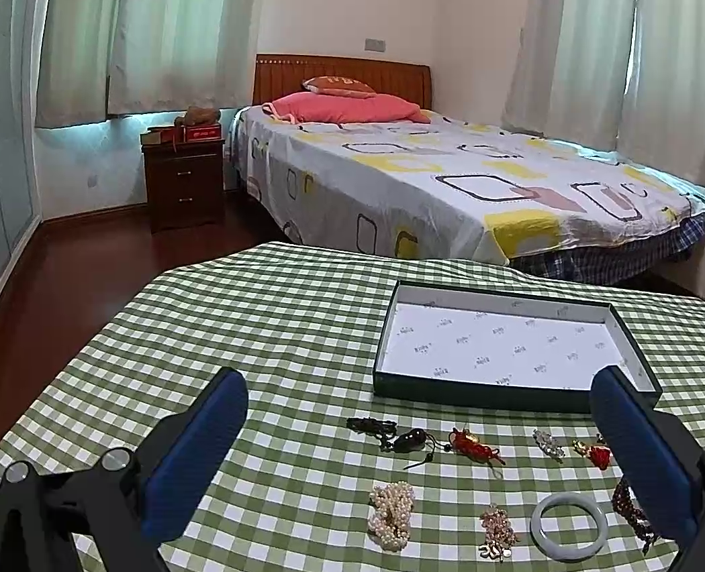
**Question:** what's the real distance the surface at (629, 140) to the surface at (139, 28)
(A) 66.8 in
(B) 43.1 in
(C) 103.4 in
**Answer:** C

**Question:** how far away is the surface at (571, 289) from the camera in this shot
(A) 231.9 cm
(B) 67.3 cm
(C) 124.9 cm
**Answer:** B

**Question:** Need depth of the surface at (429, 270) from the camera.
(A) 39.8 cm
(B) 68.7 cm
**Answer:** B

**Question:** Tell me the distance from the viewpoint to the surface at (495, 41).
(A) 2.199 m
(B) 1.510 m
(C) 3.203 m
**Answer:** A

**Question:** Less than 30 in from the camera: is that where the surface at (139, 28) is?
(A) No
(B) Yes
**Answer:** A

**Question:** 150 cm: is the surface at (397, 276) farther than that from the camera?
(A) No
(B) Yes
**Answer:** A

